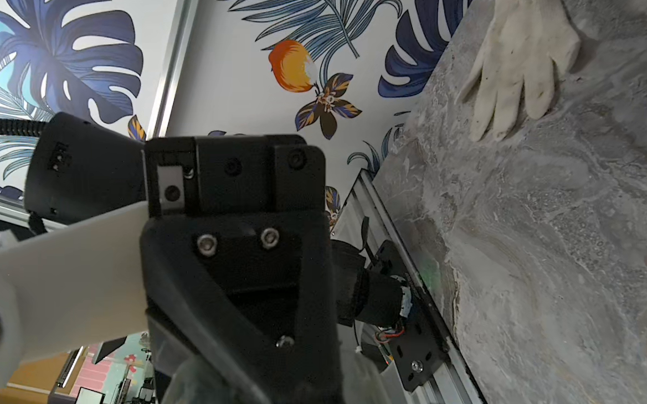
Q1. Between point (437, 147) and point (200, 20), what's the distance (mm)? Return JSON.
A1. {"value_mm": 413}

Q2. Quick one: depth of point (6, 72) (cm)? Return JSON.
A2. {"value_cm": 57.0}

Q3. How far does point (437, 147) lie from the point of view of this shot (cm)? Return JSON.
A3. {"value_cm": 54.5}

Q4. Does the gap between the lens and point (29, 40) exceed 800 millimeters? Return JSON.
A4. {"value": false}

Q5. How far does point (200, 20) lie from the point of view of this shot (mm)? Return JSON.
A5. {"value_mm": 595}

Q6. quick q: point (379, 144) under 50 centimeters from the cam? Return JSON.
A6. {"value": false}

